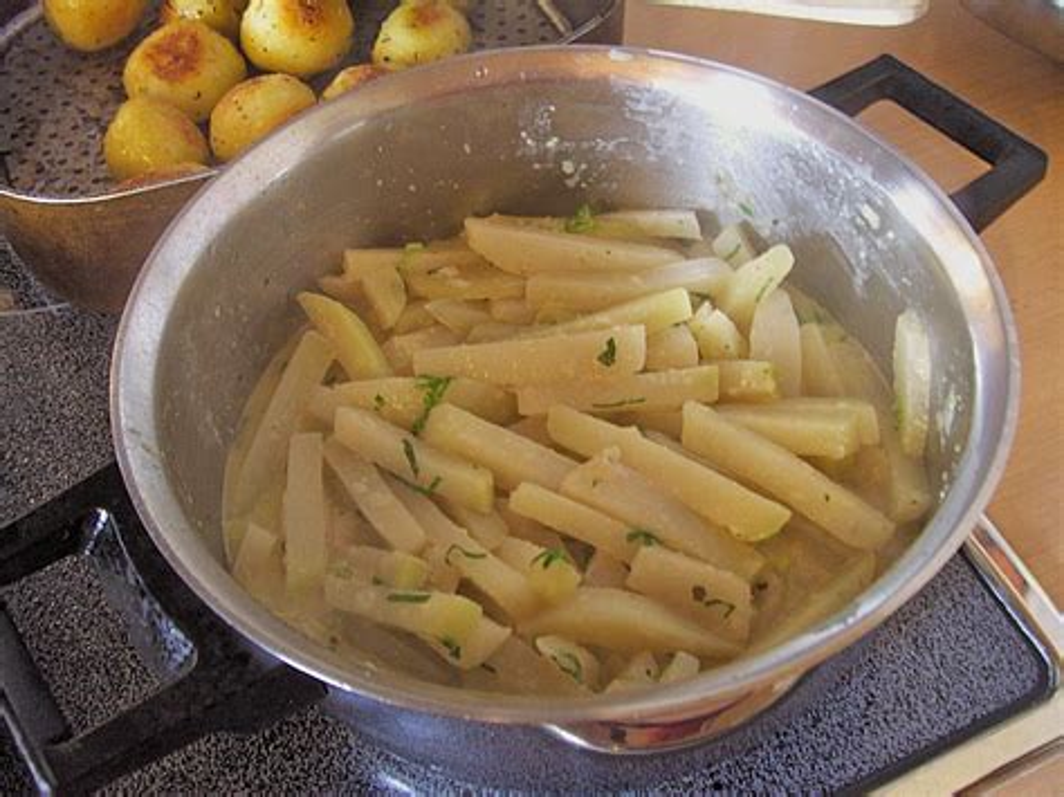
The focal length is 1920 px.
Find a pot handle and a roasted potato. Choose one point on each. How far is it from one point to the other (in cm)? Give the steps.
Pot handle: at (952, 124), depth ≈ 57.4 cm
Roasted potato: at (185, 68), depth ≈ 68.1 cm
Difference in the image plane ≈ 25.1 cm
Depth difference = 68.1 - 57.4 = 10.7 cm
Straight-line distance = sqrt(difference in the image plane^2 + depth difference^2) = sqrt(25.1^2 + 10.7^2) = 27.3 cm
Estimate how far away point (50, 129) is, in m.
0.714
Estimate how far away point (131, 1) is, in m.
0.719
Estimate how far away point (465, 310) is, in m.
0.578
